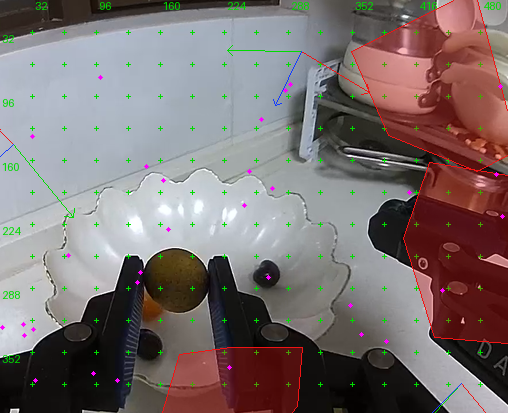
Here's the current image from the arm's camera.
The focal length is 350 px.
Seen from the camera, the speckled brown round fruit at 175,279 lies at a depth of 0.110 m.
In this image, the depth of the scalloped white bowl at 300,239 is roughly 0.384 m.
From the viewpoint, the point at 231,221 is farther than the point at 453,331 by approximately 0.341 m.
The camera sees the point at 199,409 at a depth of 0.261 m.
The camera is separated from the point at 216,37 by 0.431 m.
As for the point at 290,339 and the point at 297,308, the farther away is the point at 297,308.
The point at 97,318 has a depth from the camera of 0.080 m.
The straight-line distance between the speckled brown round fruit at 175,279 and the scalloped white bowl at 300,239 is 0.285 m.
